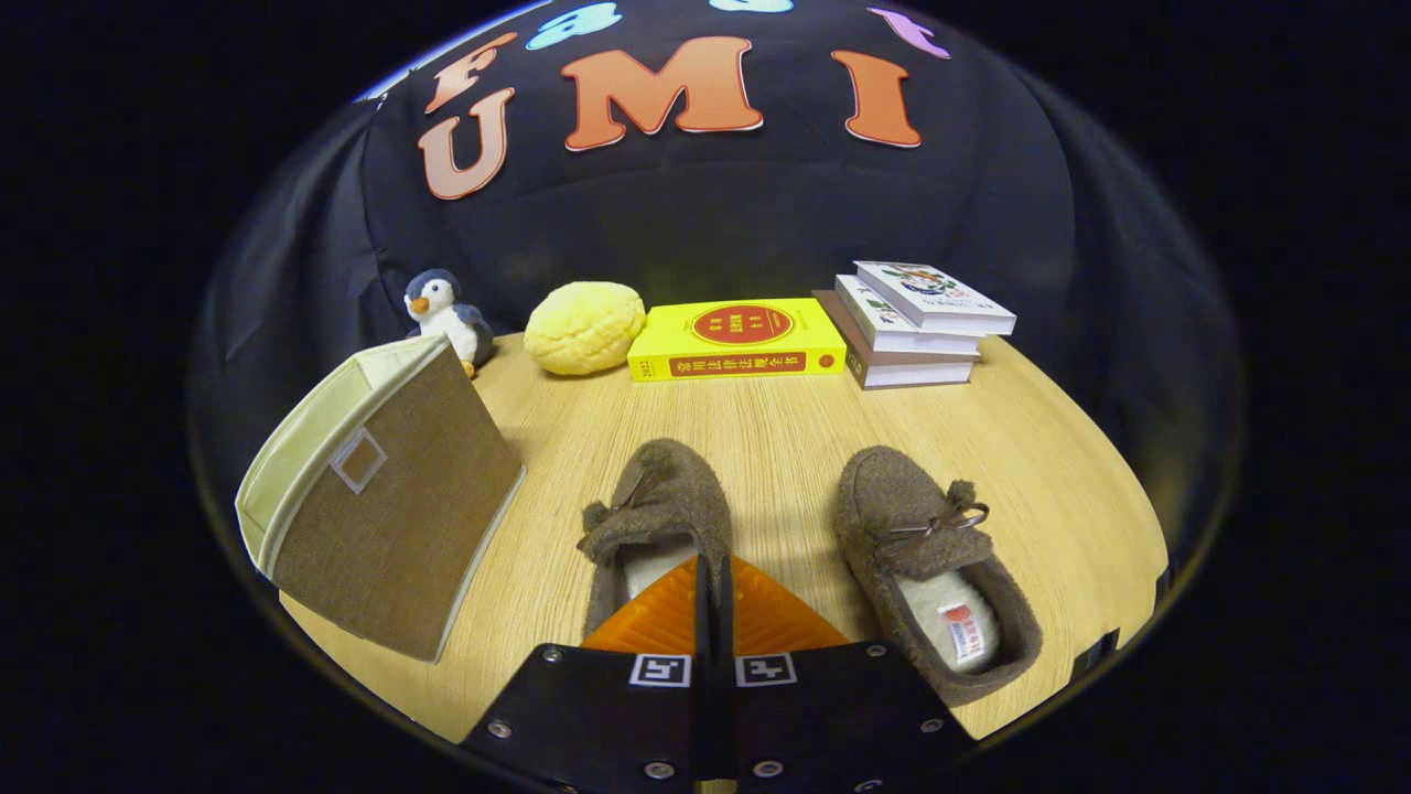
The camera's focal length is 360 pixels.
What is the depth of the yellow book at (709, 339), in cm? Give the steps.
Actual span: about 25.1 cm
Opposite edges: (634, 343), (838, 333)
Span in the image = sqrt((838 - 634)^2 + (343 - 333)^2) = 204 px
Depth = focal length * actual span / span in the image = 360 * 25.1 / 204 = 44.3 cm
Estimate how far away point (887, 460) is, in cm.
21.8
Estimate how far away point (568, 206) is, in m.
0.529
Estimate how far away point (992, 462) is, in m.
0.263
